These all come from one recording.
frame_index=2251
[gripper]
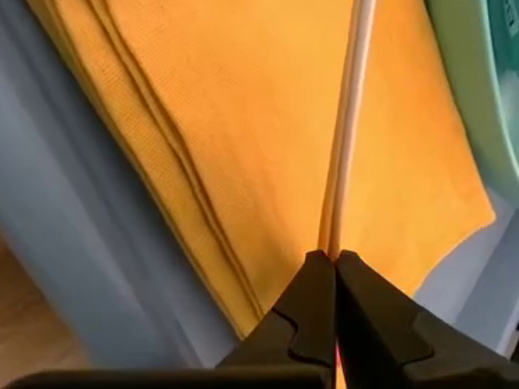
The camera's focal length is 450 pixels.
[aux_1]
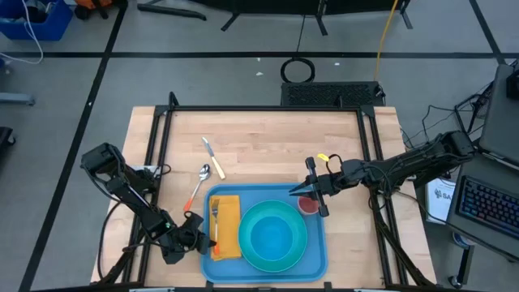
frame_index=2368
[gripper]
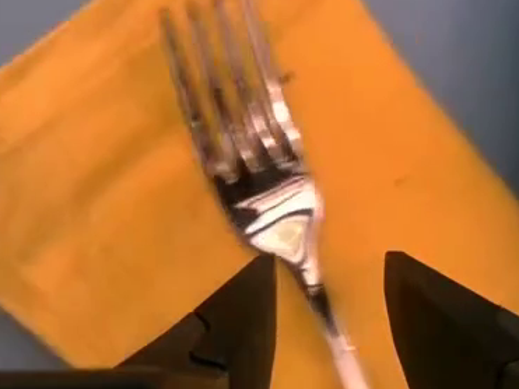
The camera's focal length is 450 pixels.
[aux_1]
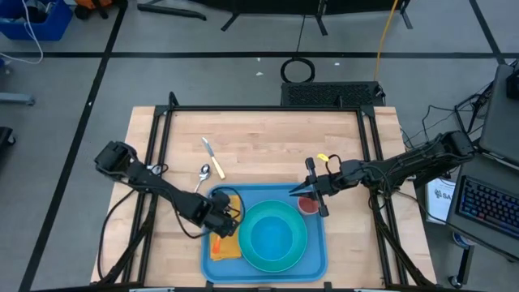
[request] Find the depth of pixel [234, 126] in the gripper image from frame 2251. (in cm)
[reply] 10.1 centimeters
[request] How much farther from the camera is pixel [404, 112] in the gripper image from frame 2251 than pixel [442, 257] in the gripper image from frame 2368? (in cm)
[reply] 2.0 centimeters
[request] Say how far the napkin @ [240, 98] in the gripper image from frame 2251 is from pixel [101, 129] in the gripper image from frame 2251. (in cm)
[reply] 3.0 centimeters
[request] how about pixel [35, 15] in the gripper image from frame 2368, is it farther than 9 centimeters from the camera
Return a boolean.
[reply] true
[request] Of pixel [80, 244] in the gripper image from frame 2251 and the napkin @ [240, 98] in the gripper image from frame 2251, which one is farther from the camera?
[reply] the napkin @ [240, 98] in the gripper image from frame 2251
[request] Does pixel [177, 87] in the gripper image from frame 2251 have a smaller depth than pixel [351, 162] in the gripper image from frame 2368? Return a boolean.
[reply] true
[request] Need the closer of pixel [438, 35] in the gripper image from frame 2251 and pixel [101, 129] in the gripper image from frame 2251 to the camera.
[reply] pixel [101, 129] in the gripper image from frame 2251
